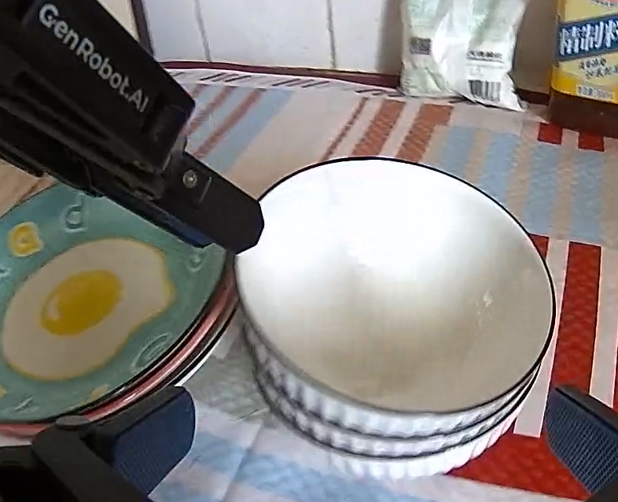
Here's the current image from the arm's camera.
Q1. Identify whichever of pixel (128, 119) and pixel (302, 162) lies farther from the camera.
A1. pixel (302, 162)

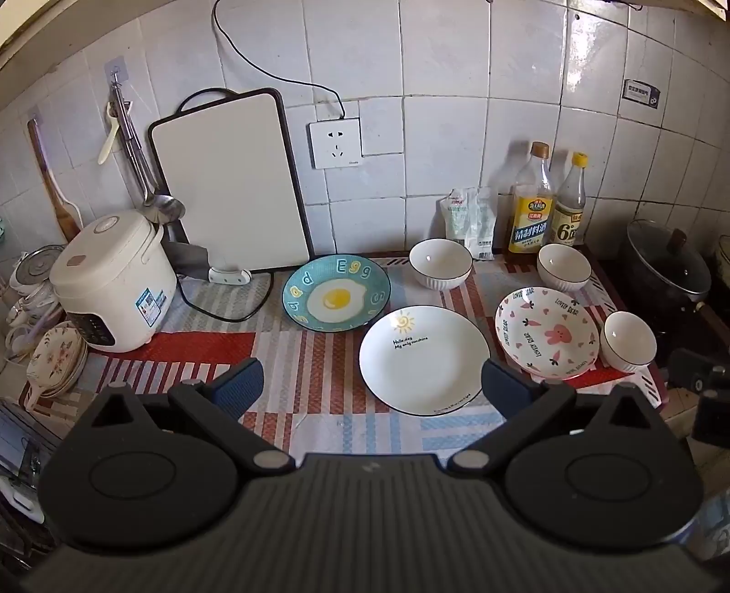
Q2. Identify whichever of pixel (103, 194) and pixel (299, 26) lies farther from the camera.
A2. pixel (103, 194)

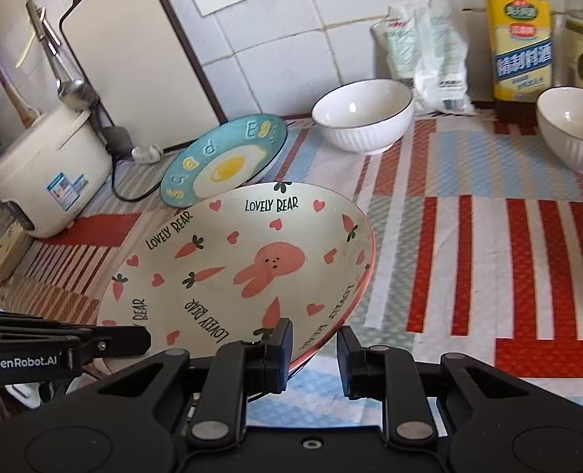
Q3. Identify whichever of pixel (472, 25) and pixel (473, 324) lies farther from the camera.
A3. pixel (472, 25)

